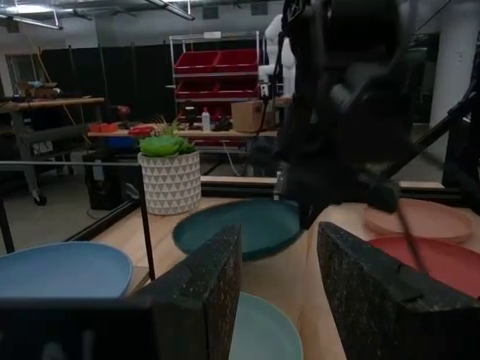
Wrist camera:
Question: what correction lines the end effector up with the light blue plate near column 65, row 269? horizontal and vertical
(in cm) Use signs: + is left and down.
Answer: 23.3, 16.8

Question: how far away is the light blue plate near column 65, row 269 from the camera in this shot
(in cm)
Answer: 37.5

